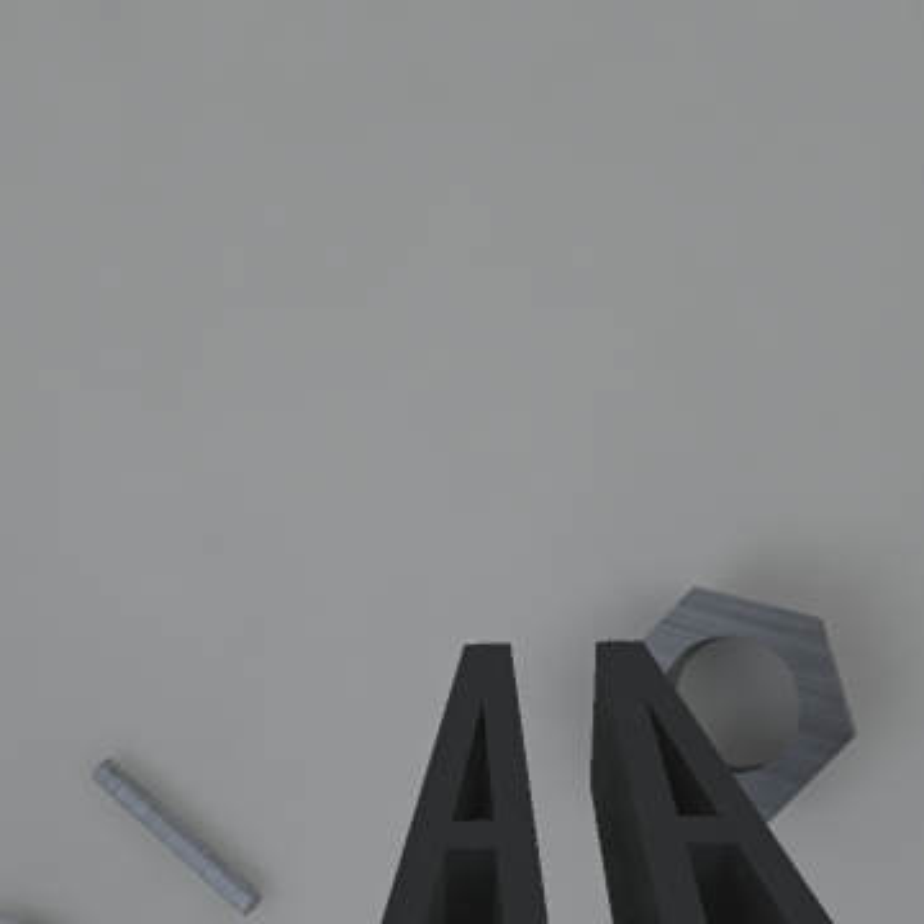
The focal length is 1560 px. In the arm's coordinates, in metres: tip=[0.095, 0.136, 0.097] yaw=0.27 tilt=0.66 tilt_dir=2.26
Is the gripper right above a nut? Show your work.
Nut: at (807, 666)
Where the gripper would land if it went straight down: (707, 688)
Error right in the picture ≈ 0.017 m
Error up in the picture ≈ 0.004 m
Picture right, in the arm's axes = (cos(yaw), sin(yaw)) = (cos(0.27), sin(0.27)) = (0.964, 0.267)
Picture up, in the arm's axes = (-sin(yaw), cos(yaw)) = (-0.267, 0.964)
Move = error right · picture right + error up · picture up = 0.017 · (0.964, 0.267) + 0.004 · (-0.267, 0.964) = (0.015, 0.008) m
New position = tip + move = (0.095, 0.136) + (0.015, 0.008) = (0.110, 0.144) m
Distance to move = √(0.015² + 0.008²) = 0.017 m
Lined up (within 0.02 m)? 0.017 < 0.02, so yes
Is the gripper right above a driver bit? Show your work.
Driver bit: at (178, 838)
Where the gripper would land if it went straight down: (707, 688)
Error right in the picture ≈ -0.093 m
Error up in the picture ≈ -0.024 m
Picture right, in the arm's axes = (cos(yaw), sin(yaw)) = (cos(0.27), sin(0.27)) = (0.964, 0.267)
Picture up, in the arm's axes = (-sin(yaw), cos(yaw)) = (-0.267, 0.964)
Move = error right · picture right + error up · picture up = -0.093 · (0.964, 0.267) + (-0.024) · (-0.267, 0.964) = (-0.083, -0.048) m
New position = tip + move = (0.095, 0.136) + (-0.083, -0.048) = (0.012, 0.088) m
Distance to move = √((-0.083)² + (-0.048)²) = 0.096 m
Lined up (within 0.02 m)? 0.096 ≥ 0.02, so no
